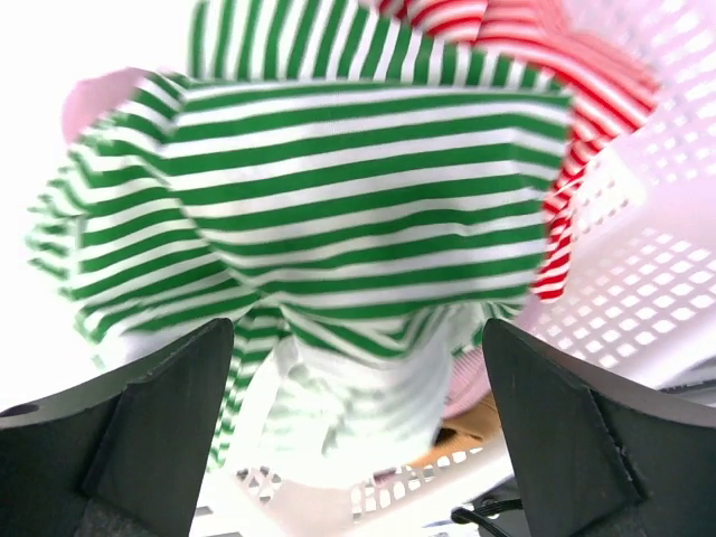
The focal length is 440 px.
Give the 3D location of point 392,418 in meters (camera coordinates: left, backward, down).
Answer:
(-0.011, -0.169, 0.056)

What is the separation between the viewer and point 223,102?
140mm

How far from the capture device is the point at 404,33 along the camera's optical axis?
14.3 cm

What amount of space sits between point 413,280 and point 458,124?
0.172 feet

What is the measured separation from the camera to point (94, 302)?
162 millimetres

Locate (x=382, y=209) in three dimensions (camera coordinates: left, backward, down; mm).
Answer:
(-6, -143, -21)

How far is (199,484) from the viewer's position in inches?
4.72

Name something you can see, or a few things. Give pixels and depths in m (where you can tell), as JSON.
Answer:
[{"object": "striped cloth", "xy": [358, 179], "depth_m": 0.140}, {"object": "red-striped garment", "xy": [559, 67]}]

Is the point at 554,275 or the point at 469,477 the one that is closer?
the point at 469,477

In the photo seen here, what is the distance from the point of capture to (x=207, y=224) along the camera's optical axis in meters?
0.145

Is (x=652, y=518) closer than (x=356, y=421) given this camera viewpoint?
Yes

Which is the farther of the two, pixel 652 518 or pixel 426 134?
pixel 426 134

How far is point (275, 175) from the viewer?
13.9 cm

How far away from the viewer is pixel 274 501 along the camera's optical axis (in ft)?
0.801

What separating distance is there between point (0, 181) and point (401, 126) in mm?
331

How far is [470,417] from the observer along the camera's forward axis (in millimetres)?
216

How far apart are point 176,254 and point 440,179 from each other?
10.0cm

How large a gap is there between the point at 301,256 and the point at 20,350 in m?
0.354
